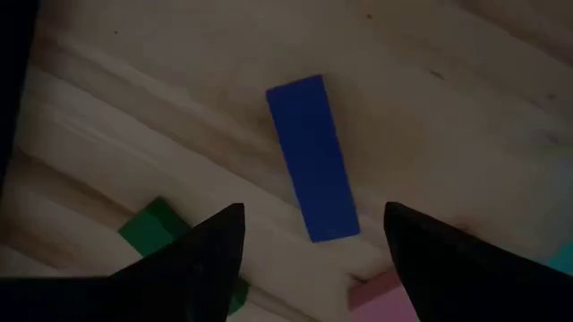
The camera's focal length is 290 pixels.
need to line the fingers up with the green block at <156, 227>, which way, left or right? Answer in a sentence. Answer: With the gripper as reference, the green block at <156, 227> sits to the left.
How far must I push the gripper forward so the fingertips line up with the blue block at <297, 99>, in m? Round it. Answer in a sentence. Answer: The blue block at <297, 99> lies ahead of the gripper tips, along the gripper axis, by 0.02 meters.
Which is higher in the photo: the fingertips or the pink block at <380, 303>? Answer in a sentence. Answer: In the photo, the fingertips appear higher than the pink block at <380, 303>.
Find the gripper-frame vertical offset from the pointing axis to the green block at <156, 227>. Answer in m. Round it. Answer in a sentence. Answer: The up/down offset of the green block at <156, 227> from the tool axis, in the gripper's own frame, is 0.02 meters down.
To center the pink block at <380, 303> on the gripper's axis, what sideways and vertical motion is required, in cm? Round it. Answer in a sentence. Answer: To center the pink block at <380, 303> on the tool axis, the gripper moves 4 centimeters right and 6 centimeters down.
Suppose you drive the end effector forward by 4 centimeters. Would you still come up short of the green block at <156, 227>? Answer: Nope.
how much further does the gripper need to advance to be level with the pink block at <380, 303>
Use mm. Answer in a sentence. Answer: For the fingertips to be even with the pink block at <380, 303>, the arm must advance 18 millimeters.
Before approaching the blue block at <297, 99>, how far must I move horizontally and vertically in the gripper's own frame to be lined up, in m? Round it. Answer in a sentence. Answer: Aligning the claw with the blue block at <297, 99> in the end effector's frame takes 0.01 meters left and 0.04 meters up.
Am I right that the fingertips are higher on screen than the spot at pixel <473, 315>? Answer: Yep.
